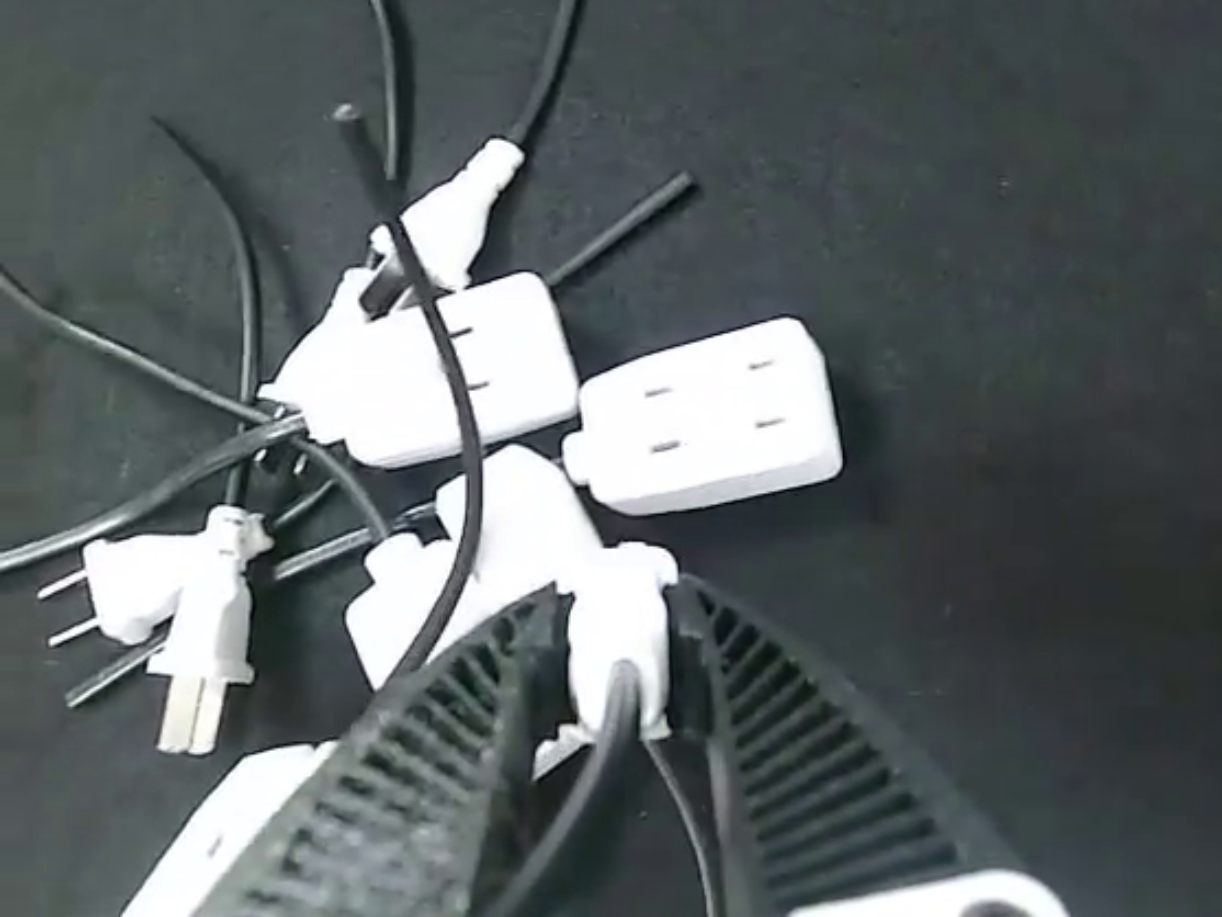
In pixel coordinates with the origin at the top-left and y increasing downward, which has the smaller y value: the small plug seen at [448, 224] or the bare-pronged plug seen at [170, 589]? -> The small plug.
Poking the bare-pronged plug seen at [170, 589] so it moves toward the image's vertical centre line: left or right side? -> Left.
If the larger white block seen at [431, 365] stays put and the free outlet block seen at [703, 433] is nudged so they separate, which way is the free outlet block seen at [703, 433] nudged, left or right, as the camera sees it? -> Right.
Suppose the free outlet block seen at [703, 433] and the bare-pronged plug seen at [170, 589] swapped spots. In the image, which side of the bare-pronged plug seen at [170, 589] would the free outlet block seen at [703, 433] then be on: left or right? -> Left.
Does a band rising from the image's bottom edge touch the larger white block seen at [431, 365] before it touches the small plug seen at [448, 224]? -> Yes.
Scrolling through this picture from its upper end, which of the larger white block seen at [431, 365] or the bare-pronged plug seen at [170, 589] do you come across first? -> The larger white block.
